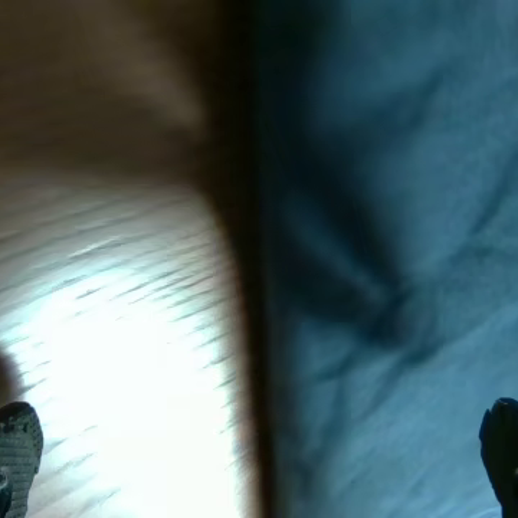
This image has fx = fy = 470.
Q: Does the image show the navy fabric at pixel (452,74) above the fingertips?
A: Yes.
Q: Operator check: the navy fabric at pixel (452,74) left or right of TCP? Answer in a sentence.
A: Measured against the claw, the navy fabric at pixel (452,74) lies right.
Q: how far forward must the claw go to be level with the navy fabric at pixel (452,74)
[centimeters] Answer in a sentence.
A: In the pointing direction, the distance still to close between the jaws and the navy fabric at pixel (452,74) is 8.1 centimeters.
